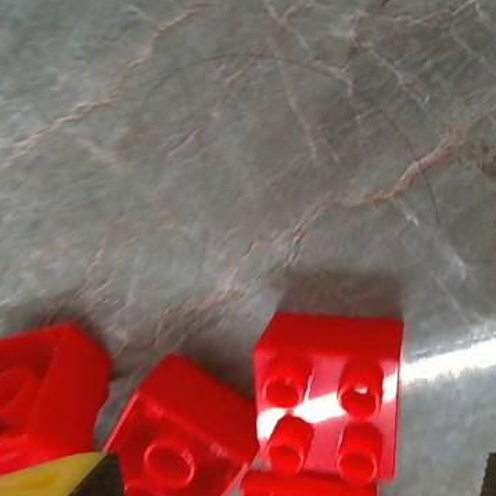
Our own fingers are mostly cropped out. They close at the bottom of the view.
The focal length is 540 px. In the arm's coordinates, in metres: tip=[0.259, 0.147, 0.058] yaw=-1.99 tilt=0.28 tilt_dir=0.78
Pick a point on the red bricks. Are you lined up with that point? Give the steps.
Red bricks: pixel (330, 396)
Spot straight below the gripper: (332, 396)
Gap right in the picture ≈ -0.001 m
Gap up in the picture ≈ 0.000 m
Picture right, in the arm's axes = (cos(yaw), sin(yaw)) = (cos(-1.99), sin(-1.99)) = (-0.407, -0.913)
Picture up, in the arm's axes = (-sin(yaw), cos(yaw)) = (0.913, -0.407)
Move = gap right × picture right + gap up × picture up = -0.001 × (-0.407, -0.913) + 0.000 × (0.913, -0.407) = (0.000, 0.001) m
Goal = tip + move = (0.259, 0.147) + (0.000, 0.001) = (0.259, 0.148) m
Length of the move = √(0.000² + 0.001²) = 0.001 m
Lined up (within 0.02 m)? 0.001 < 0.02, so yes
